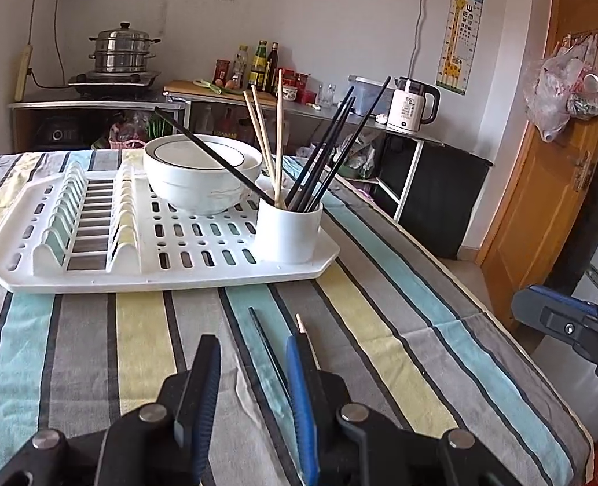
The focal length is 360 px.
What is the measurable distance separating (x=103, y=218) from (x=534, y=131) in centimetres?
223.8

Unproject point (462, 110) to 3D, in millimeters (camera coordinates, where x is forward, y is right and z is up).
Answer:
(1929, 1026, 804)

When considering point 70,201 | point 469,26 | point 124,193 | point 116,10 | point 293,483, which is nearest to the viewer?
point 293,483

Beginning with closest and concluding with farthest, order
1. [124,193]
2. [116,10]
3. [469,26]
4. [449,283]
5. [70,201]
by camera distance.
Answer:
[70,201]
[124,193]
[449,283]
[116,10]
[469,26]

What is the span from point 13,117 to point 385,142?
1.781m

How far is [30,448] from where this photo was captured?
0.170 feet

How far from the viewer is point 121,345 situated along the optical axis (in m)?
0.243

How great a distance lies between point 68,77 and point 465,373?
6.329 feet

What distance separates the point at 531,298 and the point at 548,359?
123.0 centimetres

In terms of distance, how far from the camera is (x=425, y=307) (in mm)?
387

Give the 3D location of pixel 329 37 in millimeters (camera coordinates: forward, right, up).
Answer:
(1578, 184, 1029)

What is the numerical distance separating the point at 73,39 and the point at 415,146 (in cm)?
171.6

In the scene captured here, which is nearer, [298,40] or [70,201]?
[70,201]

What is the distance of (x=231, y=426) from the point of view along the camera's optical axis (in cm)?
21.2

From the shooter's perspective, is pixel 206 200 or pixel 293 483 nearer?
pixel 293 483

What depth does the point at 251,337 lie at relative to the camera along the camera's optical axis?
0.945 feet

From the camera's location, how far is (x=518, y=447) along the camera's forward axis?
9.14 inches

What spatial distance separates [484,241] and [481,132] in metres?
0.708

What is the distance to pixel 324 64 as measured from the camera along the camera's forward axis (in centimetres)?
164.3

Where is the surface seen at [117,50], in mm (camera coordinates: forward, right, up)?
(1131, -693, 779)

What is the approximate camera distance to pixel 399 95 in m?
1.403

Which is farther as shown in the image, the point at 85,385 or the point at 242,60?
the point at 242,60

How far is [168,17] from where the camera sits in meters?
1.369
